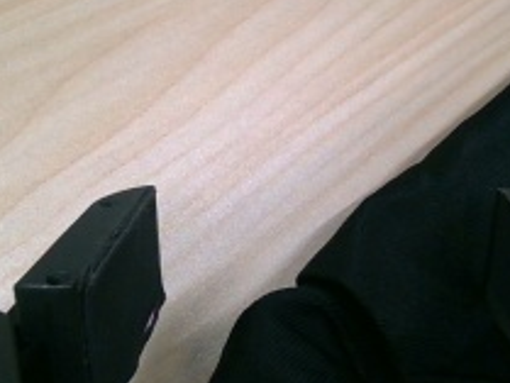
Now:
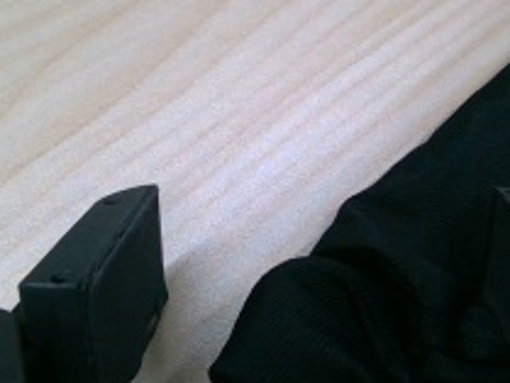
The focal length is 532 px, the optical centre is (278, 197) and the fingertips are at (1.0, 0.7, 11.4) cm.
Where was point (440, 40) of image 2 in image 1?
[429, 77]
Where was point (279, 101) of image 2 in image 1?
[282, 130]
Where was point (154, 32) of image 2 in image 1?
[164, 56]
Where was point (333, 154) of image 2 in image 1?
[331, 182]
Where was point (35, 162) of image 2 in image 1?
[51, 179]
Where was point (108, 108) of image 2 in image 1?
[121, 129]
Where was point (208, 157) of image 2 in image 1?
[217, 181]
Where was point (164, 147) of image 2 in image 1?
[175, 170]
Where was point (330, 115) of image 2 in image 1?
[329, 145]
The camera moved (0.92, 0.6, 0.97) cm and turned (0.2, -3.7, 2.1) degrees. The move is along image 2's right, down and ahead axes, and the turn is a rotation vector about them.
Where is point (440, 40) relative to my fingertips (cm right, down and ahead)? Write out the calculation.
Match in image 1: (429, 77)
Lens distortion: small
Corrected for the turn = (429, 77) rotated by (-0.2, 3.7, -2.1) degrees = (462, 70)
Shift in y = 70 - 40 = 30 px
Pixels from centre = 70 - 197 = -127 px
Depth = (focal length * move down - pixels from centre * move ahead) / shift = (532 * 0.6 - (-127) * 0.97) / 30 = (319.2 - (-123.19)) / 30 = 442.39 / 30 = 14.7 cm
Right of the camera = (x - centre x) * depth / focal length = (440 - 278) * 14.7 / 532 = 4.5 cm
Down from the camera = (y - centre y) * depth / focal length = (40 - 197) * 14.7 / 532 = -4.3 cm
Offset = (right, down, depth) - fingertips = (4.5, -4.3, 14.7) - (1.0, 0.7, 11.4) = (3.5, -5.0, 3.3) cm
Between the fingers? no
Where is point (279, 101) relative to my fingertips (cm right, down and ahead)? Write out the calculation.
Match in image 1: (282, 130)
Lens distortion: small
Corrected for the turn = (282, 130) rotated by (-0.2, 3.7, -2.1) degrees = (314, 131)
Shift in x = 314 - 279 = 35 px
Pixels from centre = 314 - 278 = 36 px
Depth = (focal length * move right - pixels from centre * move ahead) / shift = (532 * 0.92 - 36 * 0.97) / 35 = (489.44 - 34.92) / 35 = 454.52 / 35 = 13.0 cm
Right of the camera = (x - centre x) * depth / focal length = (279 - 278) * 13.0 / 532 = 0.0 cm
Down from the camera = (y - centre y) * depth / focal length = (101 - 197) * 13.0 / 532 = -2.3 cm
Offset = (right, down, depth) - fingertips = (0.0, -2.3, 13.0) - (1.0, 0.7, 11.4) = (-1.0, -3.0, 1.6) cm
Between the fingers? no
